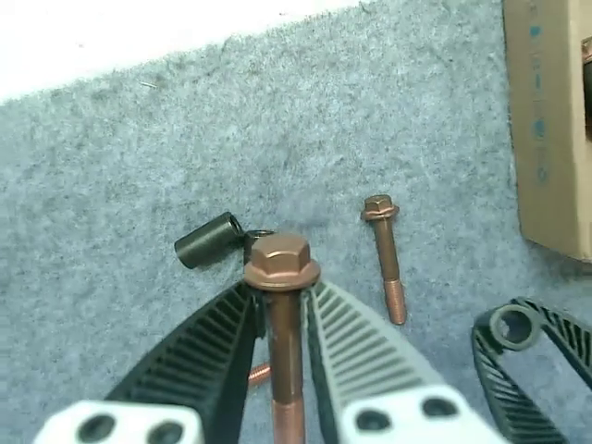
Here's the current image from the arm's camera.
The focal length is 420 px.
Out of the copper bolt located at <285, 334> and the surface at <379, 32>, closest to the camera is the copper bolt located at <285, 334>.
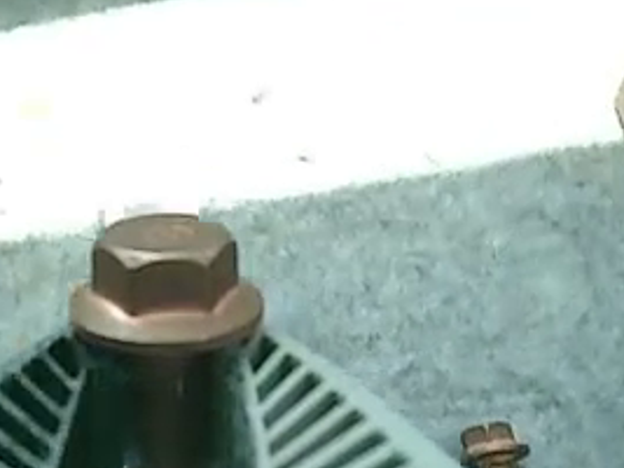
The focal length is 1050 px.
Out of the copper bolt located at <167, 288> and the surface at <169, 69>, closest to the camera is the copper bolt located at <167, 288>.
